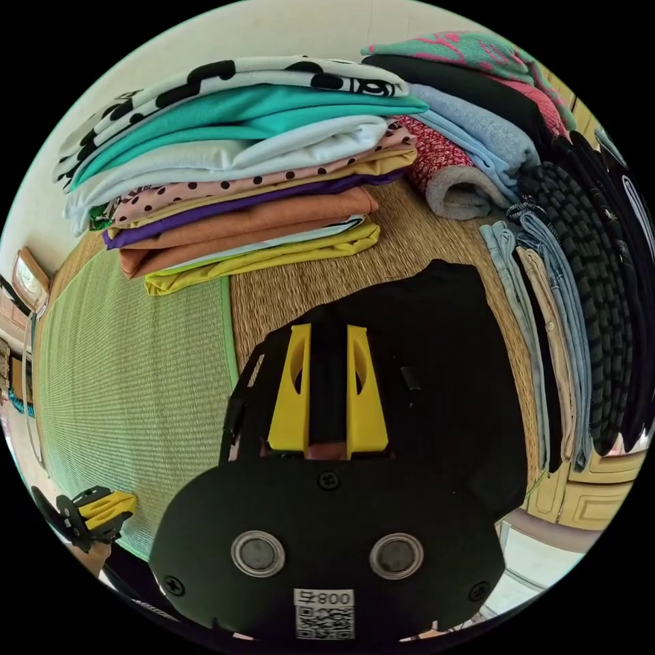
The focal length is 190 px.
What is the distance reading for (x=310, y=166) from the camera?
0.103 meters

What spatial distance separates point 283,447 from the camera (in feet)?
0.191

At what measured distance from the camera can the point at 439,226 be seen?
0.221 meters

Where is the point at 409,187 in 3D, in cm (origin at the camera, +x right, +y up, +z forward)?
(13.6, 24.1, 24.4)

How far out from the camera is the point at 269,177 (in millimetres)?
103

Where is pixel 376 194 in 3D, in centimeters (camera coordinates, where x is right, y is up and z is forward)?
(7.5, 21.0, 24.0)

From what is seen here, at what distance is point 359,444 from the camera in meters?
0.060

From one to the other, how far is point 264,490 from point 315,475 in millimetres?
15

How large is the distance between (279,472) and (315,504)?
0.045 feet

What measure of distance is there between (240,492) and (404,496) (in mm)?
46

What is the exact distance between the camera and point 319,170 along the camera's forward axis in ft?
0.358

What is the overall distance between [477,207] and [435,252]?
0.158 metres

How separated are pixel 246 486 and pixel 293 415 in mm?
32

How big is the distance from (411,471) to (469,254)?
0.282m

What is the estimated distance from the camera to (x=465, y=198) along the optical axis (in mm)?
214

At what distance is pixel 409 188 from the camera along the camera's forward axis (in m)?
0.243

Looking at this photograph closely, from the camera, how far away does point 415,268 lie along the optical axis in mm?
207

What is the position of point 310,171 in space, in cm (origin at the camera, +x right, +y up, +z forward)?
(-1.2, 11.5, 10.8)
